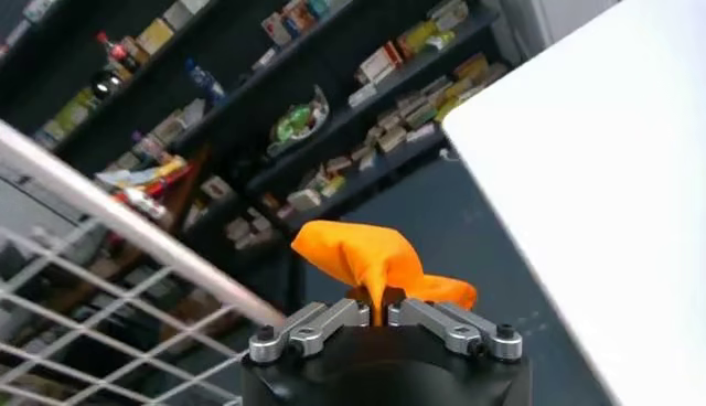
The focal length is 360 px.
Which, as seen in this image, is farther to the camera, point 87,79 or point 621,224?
point 87,79

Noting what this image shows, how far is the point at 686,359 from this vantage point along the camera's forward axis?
243mm

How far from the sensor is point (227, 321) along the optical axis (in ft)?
6.246

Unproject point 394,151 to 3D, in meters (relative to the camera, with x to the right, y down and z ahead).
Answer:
(0.202, -0.290, 1.929)

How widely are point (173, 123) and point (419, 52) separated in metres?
1.210

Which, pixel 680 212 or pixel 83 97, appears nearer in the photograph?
pixel 680 212

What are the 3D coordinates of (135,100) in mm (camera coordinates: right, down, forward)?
(-1078, -513, 1750)

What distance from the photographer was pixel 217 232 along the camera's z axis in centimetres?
223.9

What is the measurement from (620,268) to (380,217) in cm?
160.0

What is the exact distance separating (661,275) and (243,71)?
1775mm

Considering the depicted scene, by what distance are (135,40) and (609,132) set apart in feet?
5.554

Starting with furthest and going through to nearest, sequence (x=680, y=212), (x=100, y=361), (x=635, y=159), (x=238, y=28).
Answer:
(x=100, y=361)
(x=238, y=28)
(x=635, y=159)
(x=680, y=212)

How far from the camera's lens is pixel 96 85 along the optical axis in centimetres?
154.7

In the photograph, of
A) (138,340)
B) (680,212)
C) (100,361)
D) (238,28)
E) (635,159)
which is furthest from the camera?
(138,340)

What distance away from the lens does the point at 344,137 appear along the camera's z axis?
2.005 m

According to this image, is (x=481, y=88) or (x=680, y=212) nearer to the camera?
(x=680, y=212)

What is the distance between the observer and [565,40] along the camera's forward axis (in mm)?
529

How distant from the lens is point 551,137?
434mm

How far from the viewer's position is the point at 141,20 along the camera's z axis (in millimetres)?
1556

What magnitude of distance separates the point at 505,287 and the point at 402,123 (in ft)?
3.242

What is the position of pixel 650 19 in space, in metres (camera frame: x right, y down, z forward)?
(0.371, -0.236, 0.454)

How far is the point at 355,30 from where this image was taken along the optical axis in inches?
65.14

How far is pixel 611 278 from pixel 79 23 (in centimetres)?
204.6
